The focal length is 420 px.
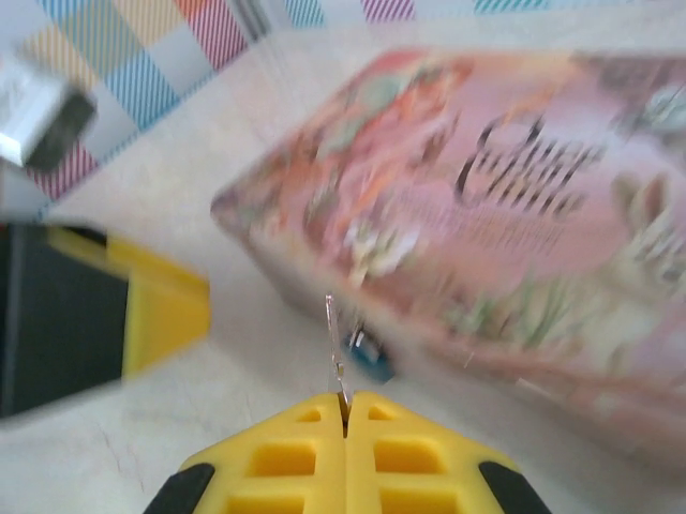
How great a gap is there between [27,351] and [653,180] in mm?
217

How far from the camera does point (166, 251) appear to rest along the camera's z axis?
401 millimetres

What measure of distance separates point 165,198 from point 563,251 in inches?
16.98

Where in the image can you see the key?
[333,341]

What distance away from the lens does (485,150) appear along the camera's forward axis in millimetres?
193

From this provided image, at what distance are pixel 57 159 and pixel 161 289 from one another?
9.4 cm

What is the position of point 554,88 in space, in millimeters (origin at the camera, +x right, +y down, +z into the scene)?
(105, -83, 202)

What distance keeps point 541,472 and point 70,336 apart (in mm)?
190

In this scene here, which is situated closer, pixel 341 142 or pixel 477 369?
pixel 477 369

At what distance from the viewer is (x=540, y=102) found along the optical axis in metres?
0.199

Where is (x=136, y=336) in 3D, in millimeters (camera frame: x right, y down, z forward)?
(-67, 26, 139)

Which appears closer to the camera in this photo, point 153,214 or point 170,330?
point 170,330

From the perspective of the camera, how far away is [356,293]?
0.547 ft

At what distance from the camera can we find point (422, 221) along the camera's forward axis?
0.179 metres

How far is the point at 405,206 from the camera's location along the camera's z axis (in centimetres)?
18.9

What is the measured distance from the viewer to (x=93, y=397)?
1.013 ft

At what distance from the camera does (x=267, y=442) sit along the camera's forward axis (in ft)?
0.235

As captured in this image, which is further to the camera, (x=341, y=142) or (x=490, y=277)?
(x=341, y=142)
